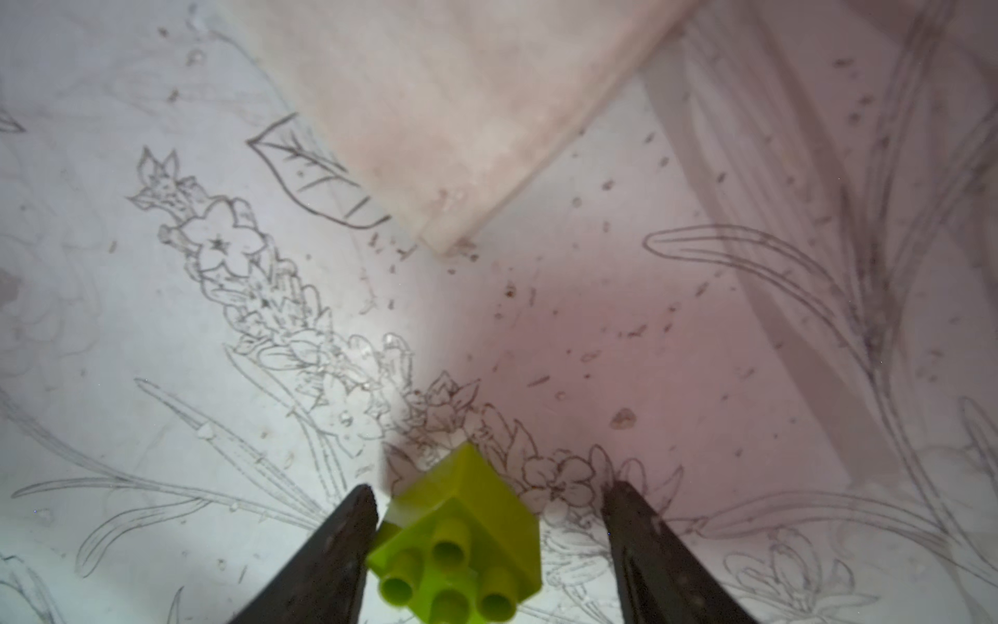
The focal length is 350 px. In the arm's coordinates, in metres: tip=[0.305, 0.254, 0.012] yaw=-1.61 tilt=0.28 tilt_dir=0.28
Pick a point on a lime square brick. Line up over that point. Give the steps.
Lime square brick: pixel (459, 540)
Where the gripper would land: (492, 505)
Offset right in the picture ≈ -0.005 m
Offset up in the picture ≈ 0.007 m, after correcting for the viewing angle (in raw pixels, the point is below the landing spot)
Picture right, in the arm's axes = (cos(yaw), sin(yaw)) = (cos(-1.61), sin(-1.61)) = (-0.039, -0.999)
Picture up, in the arm's axes = (-sin(yaw), cos(yaw)) = (0.999, -0.039)
Move = offset right × picture right + offset up × picture up = -0.005 × (-0.039, -0.999) + 0.007 × (0.999, -0.039) = (0.007, 0.005) m
Target = tip + move = (0.305, 0.254) + (0.007, 0.005) = (0.312, 0.259) m
Distance to move = √(0.007² + 0.005²) = 0.009 m
Lined up to begin with (within 0.02 m)? 0.009 < 0.02, so yes
